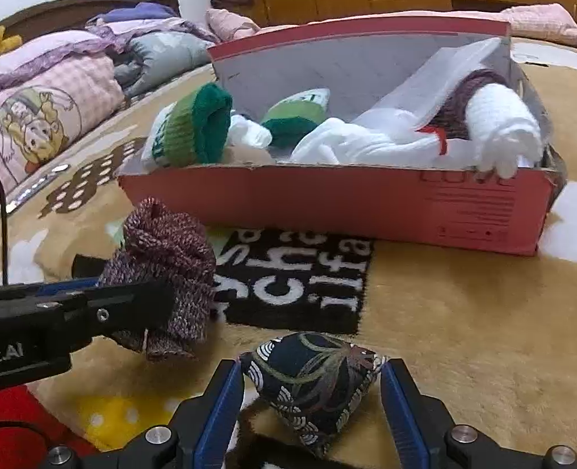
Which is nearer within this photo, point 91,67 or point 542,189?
point 542,189

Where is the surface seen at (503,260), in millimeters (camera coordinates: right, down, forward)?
(105, 10, 149)

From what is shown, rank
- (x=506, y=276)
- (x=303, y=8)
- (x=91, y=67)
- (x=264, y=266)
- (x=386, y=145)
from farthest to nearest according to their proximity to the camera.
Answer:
(x=303, y=8), (x=91, y=67), (x=264, y=266), (x=386, y=145), (x=506, y=276)

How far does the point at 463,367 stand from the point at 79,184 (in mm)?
507

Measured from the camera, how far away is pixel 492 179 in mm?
131

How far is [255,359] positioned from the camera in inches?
4.74

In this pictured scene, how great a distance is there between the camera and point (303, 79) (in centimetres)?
30.8

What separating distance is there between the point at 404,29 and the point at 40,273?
0.393 m

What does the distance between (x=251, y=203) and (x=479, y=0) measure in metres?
2.456

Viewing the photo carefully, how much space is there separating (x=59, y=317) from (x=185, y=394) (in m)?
0.093

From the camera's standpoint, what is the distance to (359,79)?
0.287 metres

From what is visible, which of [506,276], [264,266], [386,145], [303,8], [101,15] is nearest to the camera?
[506,276]

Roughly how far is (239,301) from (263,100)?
0.235 metres

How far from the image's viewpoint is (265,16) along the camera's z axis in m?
2.281

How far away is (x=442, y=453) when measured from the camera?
0.207ft

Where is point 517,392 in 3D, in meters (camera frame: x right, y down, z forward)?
(0.088, 0.059, 0.103)

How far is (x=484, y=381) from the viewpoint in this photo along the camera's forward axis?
0.111 m

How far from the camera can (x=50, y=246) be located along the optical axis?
29.8 centimetres

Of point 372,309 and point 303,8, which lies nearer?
point 372,309

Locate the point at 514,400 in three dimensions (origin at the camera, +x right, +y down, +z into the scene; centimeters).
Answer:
(8.6, 6.1, 10.2)

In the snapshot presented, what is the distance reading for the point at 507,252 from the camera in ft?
0.497

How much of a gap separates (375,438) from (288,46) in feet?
1.002

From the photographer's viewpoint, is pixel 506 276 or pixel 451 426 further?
pixel 506 276
